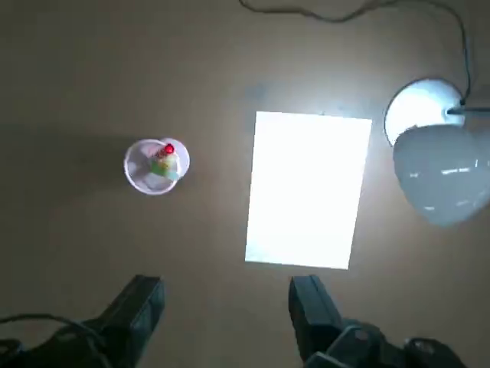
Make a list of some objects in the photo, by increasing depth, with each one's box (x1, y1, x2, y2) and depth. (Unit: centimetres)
1. white desk lamp: [238, 0, 490, 225]; 26.3 cm
2. small colorful toy: [150, 143, 179, 180]; 45.8 cm
3. white cup: [123, 138, 190, 196]; 49.4 cm
4. white paper sheet: [245, 112, 371, 269]; 56.0 cm

